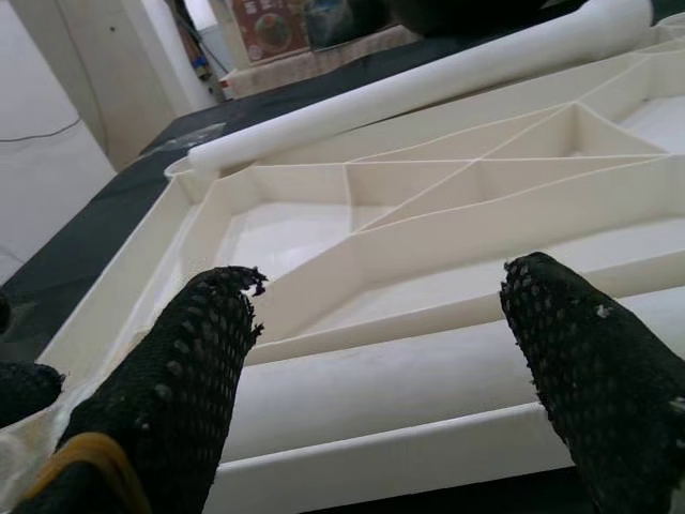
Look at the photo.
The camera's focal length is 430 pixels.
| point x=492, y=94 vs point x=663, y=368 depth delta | 0.281 metres |
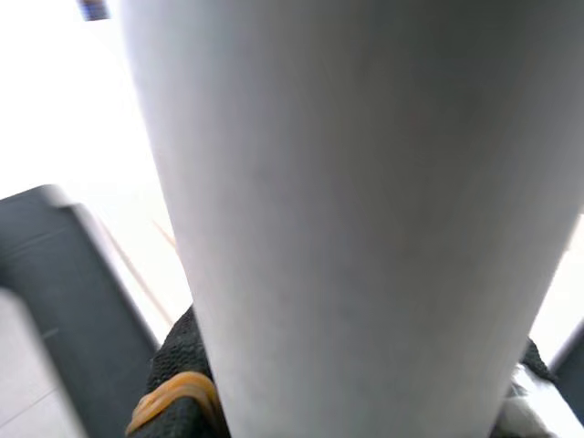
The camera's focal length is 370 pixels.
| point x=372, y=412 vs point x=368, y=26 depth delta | 0.025 metres |
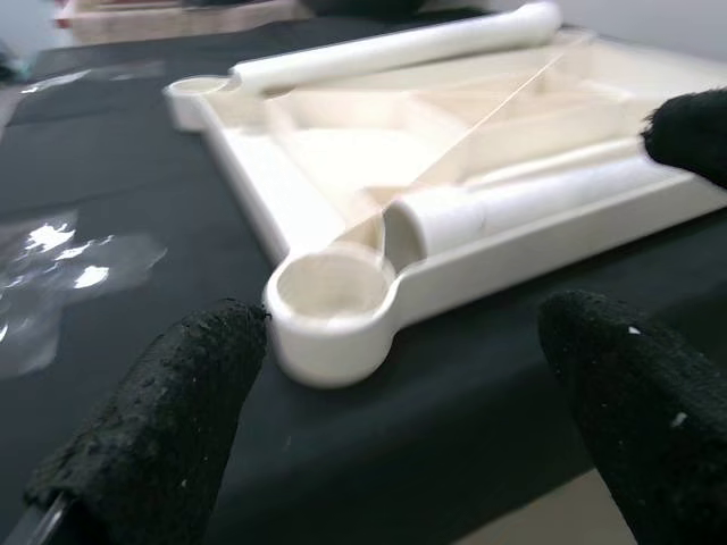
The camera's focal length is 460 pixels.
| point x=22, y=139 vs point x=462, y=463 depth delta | 0.247 metres |
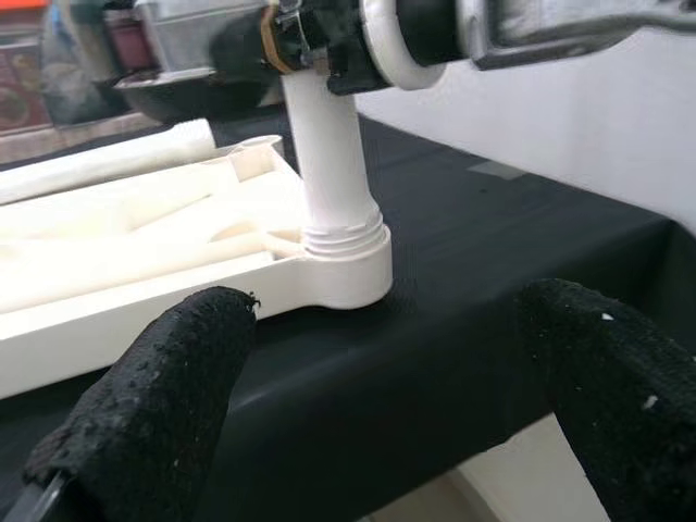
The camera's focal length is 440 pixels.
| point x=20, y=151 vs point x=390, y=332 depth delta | 0.845 metres |
